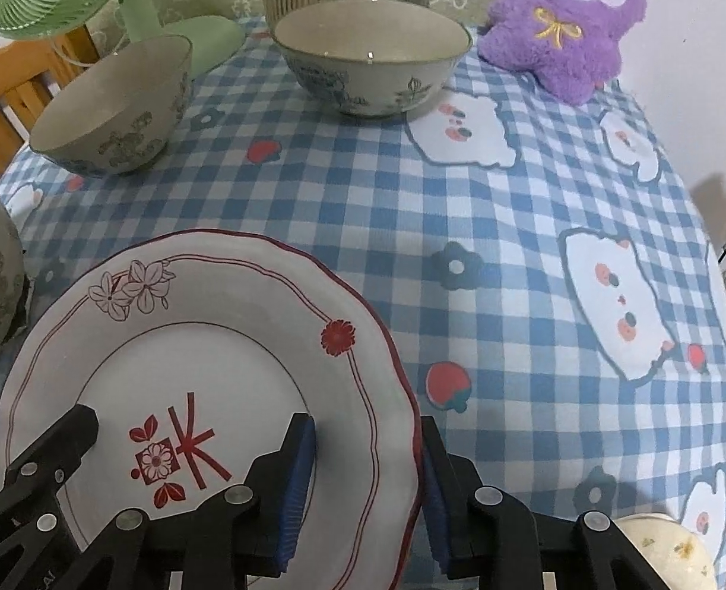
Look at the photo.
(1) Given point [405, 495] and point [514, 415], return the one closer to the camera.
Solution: point [405, 495]
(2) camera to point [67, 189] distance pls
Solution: approximately 215 millimetres
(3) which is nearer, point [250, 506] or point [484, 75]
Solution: point [250, 506]
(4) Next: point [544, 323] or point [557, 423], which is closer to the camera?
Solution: point [557, 423]
